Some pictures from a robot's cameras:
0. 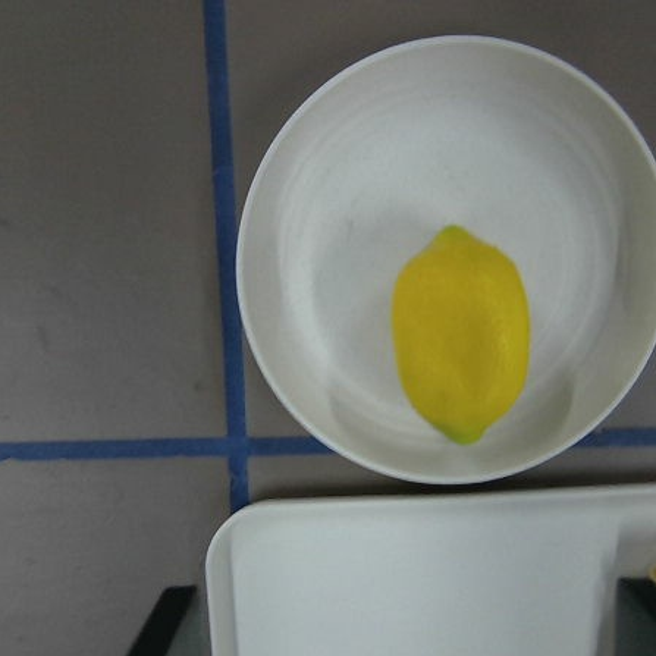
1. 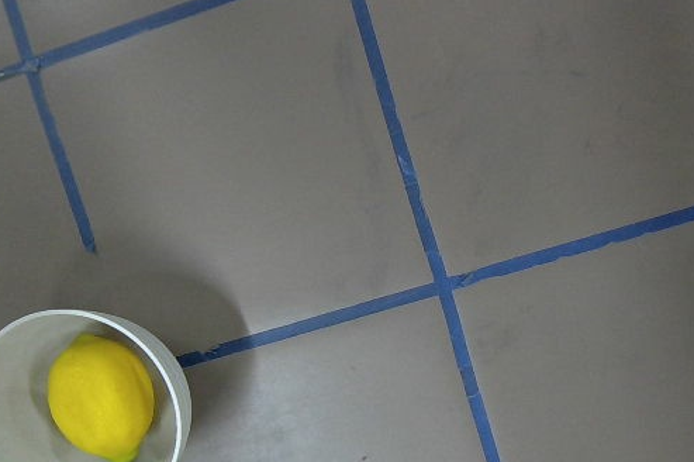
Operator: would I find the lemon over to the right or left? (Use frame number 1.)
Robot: left
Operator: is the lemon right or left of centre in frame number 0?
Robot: right
